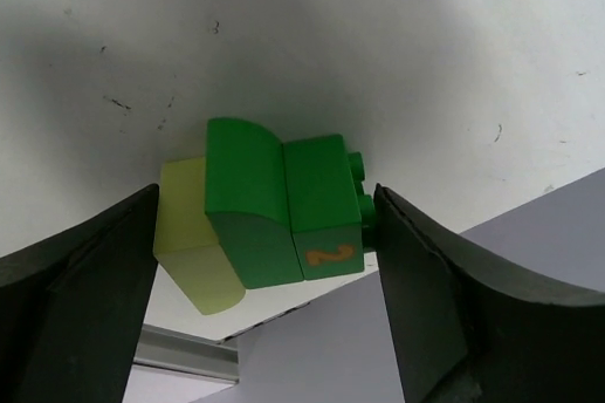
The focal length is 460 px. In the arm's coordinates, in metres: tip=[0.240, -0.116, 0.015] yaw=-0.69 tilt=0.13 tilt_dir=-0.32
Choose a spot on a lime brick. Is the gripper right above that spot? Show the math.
Lime brick: pixel (187, 241)
Going straight down, the gripper lands at: (267, 187)
Gap right in the image ≈ -0.024 m
Gap up in the image ≈ 0.009 m, after correcting for the viewing angle (in raw pixels, the point is below the landing spot)
Image right, in the arm's axes = (cos(yaw), sin(yaw)) = (cos(-0.69), sin(-0.69)) = (0.771, -0.637)
Image up, in the arm's axes = (-sin(yaw), cos(yaw)) = (0.637, 0.771)
Move = gap right × image right + gap up × image up = -0.024 × (0.771, -0.637) + 0.009 × (0.637, 0.771) = (-0.013, 0.022) m
Target = tip + move = (0.240, -0.116) + (-0.013, 0.022) = (0.227, -0.094) m
Distance to move = √((-0.013)² + 0.022²) = 0.026 m
Lined up (within 0.02 m)? 0.026 ≥ 0.02, so no
